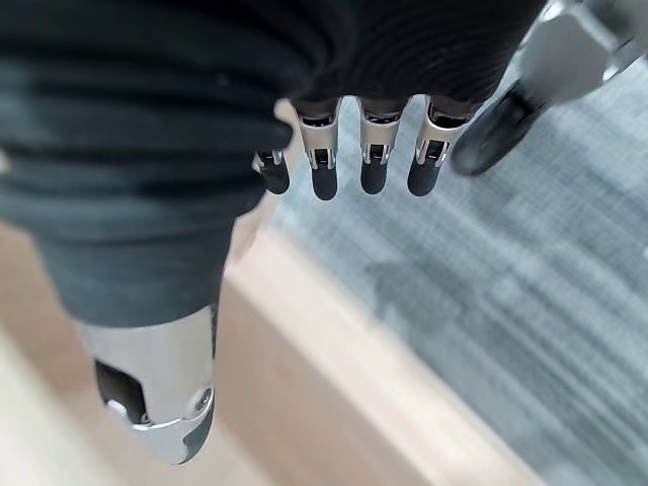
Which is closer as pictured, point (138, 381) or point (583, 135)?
point (138, 381)

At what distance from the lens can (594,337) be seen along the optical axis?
473 millimetres

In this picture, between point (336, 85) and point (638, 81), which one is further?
point (638, 81)

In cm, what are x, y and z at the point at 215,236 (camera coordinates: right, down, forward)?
(-1.9, -0.4, 6.6)

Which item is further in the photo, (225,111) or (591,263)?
(591,263)

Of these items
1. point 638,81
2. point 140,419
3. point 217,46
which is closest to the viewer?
point 217,46

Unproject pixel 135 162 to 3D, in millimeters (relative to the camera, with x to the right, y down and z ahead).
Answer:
(-27, -15, 49)

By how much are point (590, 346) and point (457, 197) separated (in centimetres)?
29.6

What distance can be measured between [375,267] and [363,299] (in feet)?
0.20

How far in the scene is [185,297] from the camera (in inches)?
2.69

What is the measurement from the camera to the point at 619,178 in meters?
0.44

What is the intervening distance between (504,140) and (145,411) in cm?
55.1

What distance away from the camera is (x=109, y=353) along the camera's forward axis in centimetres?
6.4

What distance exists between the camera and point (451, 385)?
540mm

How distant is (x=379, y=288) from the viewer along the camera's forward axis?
562 mm

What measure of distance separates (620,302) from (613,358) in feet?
0.28

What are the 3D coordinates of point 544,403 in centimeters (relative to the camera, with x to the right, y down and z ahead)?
(36.8, 22.8, 50.1)

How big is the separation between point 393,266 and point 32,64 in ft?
1.78

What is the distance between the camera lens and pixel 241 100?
55 mm

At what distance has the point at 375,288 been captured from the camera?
564 millimetres

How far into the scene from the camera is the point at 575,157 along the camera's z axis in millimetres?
458

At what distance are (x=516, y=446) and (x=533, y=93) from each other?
0.54 metres

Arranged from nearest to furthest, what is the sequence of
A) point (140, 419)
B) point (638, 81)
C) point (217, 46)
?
point (217, 46) < point (140, 419) < point (638, 81)
